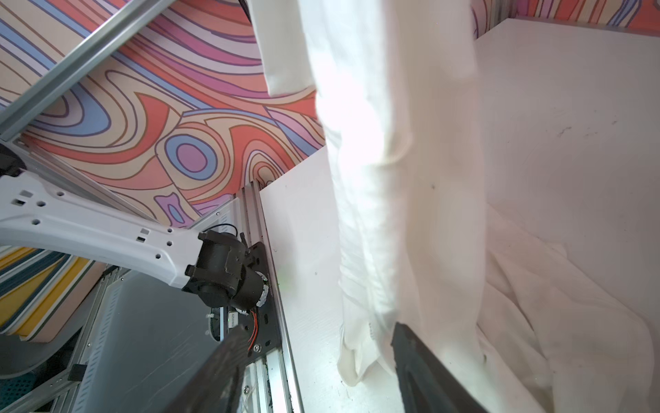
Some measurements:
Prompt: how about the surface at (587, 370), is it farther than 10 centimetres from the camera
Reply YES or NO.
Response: YES

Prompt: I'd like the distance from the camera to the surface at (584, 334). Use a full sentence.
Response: The z-distance from the camera to the surface at (584, 334) is 22.3 centimetres.

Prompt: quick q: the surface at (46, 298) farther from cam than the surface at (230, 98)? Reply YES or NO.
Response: YES

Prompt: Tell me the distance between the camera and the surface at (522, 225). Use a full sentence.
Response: The camera is separated from the surface at (522, 225) by 29.5 centimetres.

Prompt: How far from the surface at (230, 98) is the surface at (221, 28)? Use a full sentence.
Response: The real-world distance between the surface at (221, 28) and the surface at (230, 98) is approximately 11.7 centimetres.

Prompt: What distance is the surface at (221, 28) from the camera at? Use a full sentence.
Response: The depth of the surface at (221, 28) is 43.0 centimetres.

